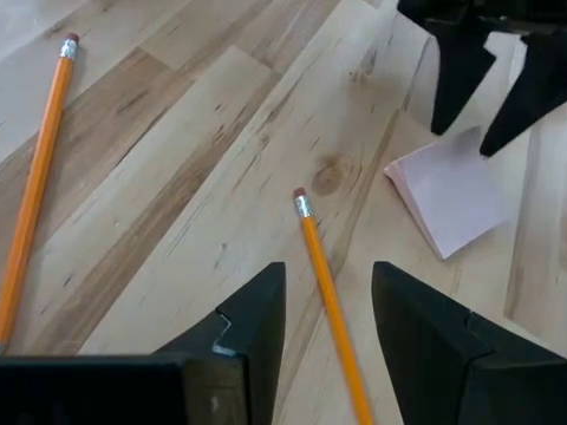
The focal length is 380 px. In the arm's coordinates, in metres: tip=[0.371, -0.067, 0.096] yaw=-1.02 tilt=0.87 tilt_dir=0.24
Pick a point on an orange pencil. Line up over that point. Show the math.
Orange pencil: at (325, 293)
Where the gripper would land: (248, 341)
Offset right in the picture ≈ 0.043 m
Offset up in the picture ≈ 0.029 m
Picture right, in the arm's axes = (cos(yaw), sin(yaw)) = (cos(-1.02), sin(-1.02)) = (0.523, -0.852)
Picture up, in the arm's axes = (-sin(yaw), cos(yaw)) = (0.852, 0.523)
Move = offset right * picture right + offset up * picture up = 0.043 * (0.523, -0.852) + 0.029 * (0.852, 0.523) = (0.047, -0.021) m
Goal = tip + move = (0.371, -0.067) + (0.047, -0.021) = (0.418, -0.088) m
Distance to move = sqrt(0.047^2 + (-0.021)^2) = 0.051 m
Lined up already (within 0.02 m)? 0.051 >= 0.02, so no
